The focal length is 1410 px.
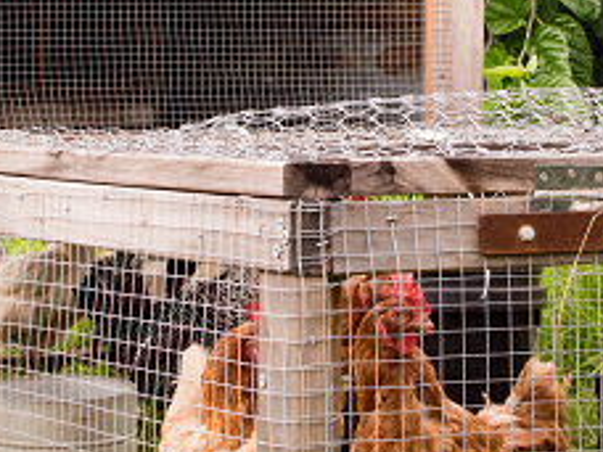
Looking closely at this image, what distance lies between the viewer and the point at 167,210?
215 cm

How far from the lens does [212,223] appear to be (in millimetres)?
2064

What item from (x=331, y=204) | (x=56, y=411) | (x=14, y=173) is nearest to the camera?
(x=331, y=204)

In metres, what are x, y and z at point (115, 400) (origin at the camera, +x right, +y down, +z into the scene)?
(-0.42, 0.40, 3.25)

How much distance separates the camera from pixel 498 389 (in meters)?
3.60

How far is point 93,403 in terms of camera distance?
10.5 feet

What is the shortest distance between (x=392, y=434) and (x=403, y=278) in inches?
10.0

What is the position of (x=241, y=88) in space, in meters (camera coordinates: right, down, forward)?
(-0.18, -0.42, 4.30)

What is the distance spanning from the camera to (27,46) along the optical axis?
4.22m

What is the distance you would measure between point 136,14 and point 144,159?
2.17m

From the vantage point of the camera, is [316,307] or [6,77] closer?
[316,307]

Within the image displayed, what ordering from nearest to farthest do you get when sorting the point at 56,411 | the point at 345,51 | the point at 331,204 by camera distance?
the point at 331,204
the point at 56,411
the point at 345,51

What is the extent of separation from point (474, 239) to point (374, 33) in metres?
1.98

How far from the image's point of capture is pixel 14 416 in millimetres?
3151

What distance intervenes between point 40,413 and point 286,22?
150 cm

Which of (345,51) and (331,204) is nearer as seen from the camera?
(331,204)

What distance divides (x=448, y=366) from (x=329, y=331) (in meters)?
1.43

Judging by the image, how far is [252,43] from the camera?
4181 millimetres

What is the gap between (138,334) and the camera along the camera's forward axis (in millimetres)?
3778

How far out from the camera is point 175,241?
2139 mm

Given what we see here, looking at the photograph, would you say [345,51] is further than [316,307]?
Yes

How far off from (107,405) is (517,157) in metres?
1.46

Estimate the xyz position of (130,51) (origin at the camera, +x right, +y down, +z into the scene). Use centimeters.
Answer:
(-53, -54, 437)
